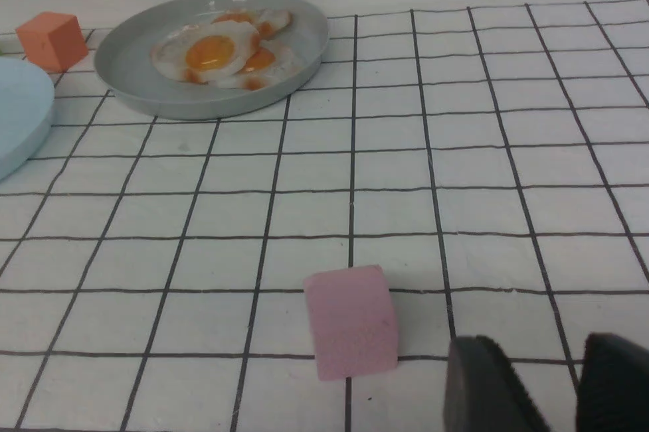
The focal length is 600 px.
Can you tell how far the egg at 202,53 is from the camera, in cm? 47.4 cm from the camera.
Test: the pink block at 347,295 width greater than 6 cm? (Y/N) N
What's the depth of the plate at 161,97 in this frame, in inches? About 18.1 in.
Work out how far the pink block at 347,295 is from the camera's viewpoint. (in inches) About 10.0 in from the camera.
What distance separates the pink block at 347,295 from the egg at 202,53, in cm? I get 29.3 cm.
